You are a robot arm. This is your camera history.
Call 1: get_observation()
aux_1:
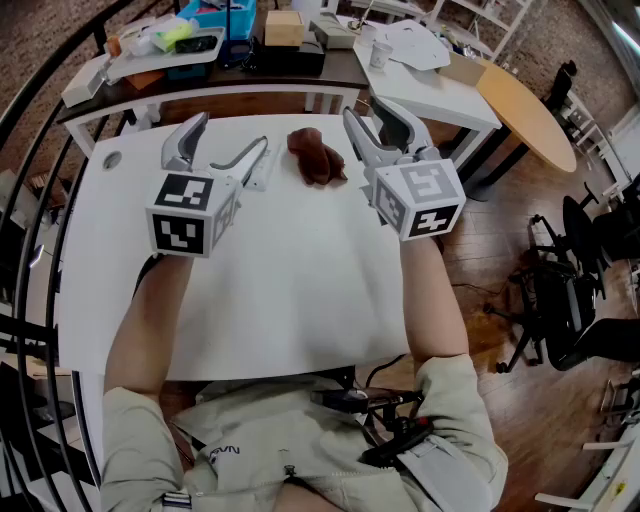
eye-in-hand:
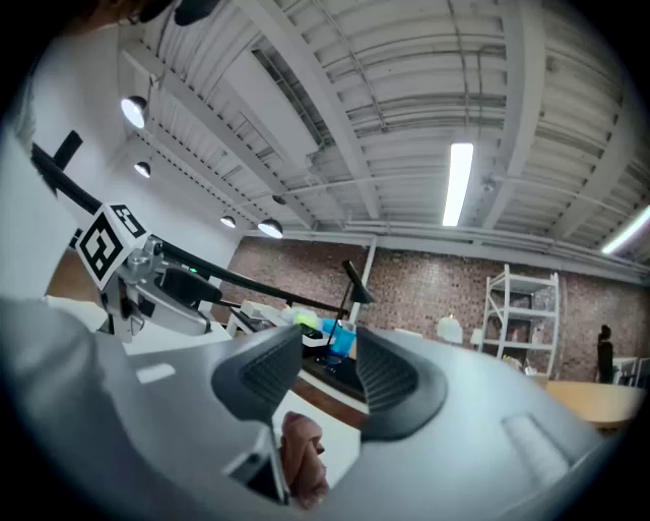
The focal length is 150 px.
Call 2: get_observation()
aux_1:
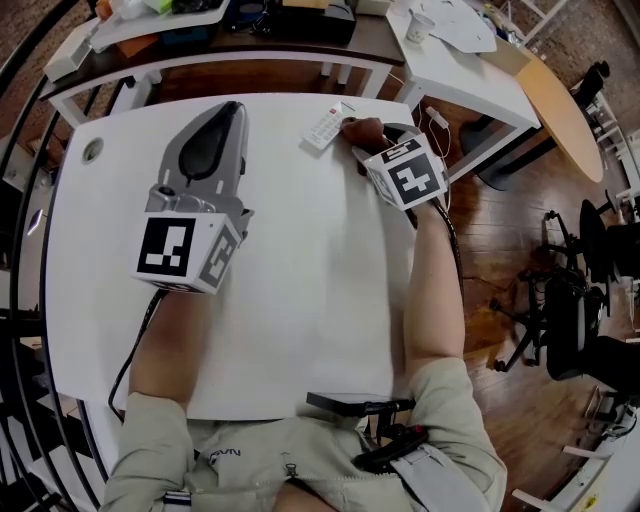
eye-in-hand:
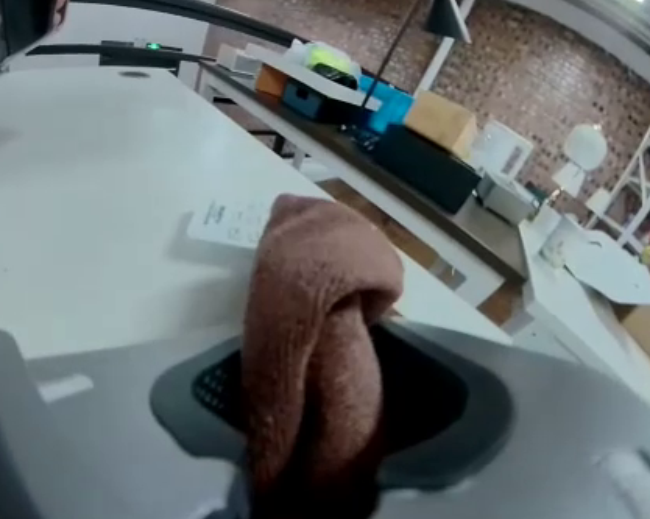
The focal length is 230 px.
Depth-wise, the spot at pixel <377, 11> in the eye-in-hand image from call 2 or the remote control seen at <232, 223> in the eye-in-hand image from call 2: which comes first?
the remote control seen at <232, 223> in the eye-in-hand image from call 2
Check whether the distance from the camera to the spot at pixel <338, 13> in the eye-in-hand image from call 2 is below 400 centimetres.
yes
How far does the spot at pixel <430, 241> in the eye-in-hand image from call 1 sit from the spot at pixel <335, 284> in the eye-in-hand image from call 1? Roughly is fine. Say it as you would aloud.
two hundred two centimetres
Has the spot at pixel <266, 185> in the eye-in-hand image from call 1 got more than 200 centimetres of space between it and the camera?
yes
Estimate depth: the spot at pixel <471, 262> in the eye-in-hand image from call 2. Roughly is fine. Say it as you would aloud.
thirty-eight centimetres
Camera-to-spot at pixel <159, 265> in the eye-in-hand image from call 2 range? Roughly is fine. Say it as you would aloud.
twelve centimetres
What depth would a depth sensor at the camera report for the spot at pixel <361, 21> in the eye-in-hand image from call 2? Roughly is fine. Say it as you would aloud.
one hundred ninety centimetres
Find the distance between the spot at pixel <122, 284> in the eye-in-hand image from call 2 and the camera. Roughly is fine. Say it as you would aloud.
eleven centimetres
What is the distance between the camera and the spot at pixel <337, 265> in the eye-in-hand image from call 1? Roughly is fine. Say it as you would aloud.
three hundred thirty centimetres
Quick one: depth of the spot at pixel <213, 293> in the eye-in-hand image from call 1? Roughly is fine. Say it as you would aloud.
twenty-one centimetres
